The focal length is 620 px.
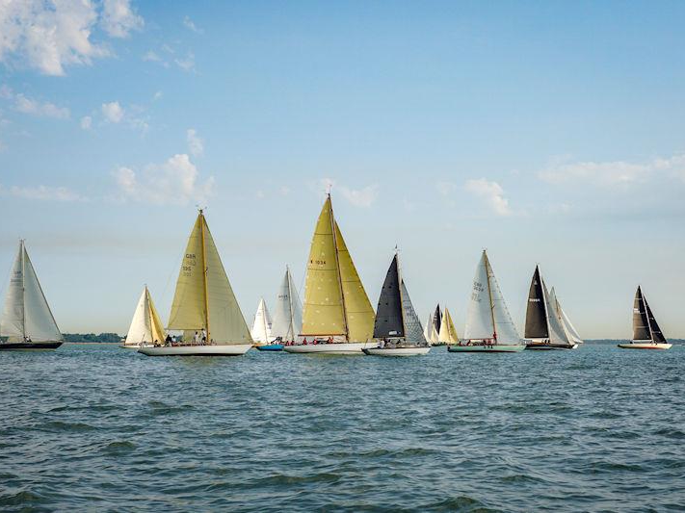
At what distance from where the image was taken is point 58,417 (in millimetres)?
23046

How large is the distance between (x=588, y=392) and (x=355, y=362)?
2803 centimetres

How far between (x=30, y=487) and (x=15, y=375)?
37.0 meters

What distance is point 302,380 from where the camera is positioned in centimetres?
4109

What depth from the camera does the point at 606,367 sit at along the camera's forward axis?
207 ft

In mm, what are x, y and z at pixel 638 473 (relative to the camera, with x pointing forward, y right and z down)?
(14579, 6884, 5052)

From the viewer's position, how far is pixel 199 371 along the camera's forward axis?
48088mm

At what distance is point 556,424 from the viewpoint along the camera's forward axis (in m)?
21.9

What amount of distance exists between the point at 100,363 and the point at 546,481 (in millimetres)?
64774

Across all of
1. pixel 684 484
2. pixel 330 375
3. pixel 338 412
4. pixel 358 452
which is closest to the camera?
pixel 684 484

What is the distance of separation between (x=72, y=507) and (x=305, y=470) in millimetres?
5159

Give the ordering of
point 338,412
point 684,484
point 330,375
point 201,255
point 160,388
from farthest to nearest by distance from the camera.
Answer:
point 201,255
point 330,375
point 160,388
point 338,412
point 684,484

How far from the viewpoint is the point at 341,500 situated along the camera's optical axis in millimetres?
12070

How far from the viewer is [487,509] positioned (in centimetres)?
1157

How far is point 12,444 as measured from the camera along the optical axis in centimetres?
1764

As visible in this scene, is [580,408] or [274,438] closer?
[274,438]

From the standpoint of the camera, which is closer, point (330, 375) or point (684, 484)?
point (684, 484)

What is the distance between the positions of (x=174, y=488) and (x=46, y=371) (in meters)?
42.6

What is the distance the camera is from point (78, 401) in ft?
93.3

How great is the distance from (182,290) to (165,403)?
37252 mm

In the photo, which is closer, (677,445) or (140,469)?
(140,469)

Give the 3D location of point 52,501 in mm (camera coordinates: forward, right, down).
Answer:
(11785, -5536, 4693)

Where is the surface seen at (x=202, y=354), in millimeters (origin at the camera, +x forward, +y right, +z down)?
(64475, -14543, 10247)
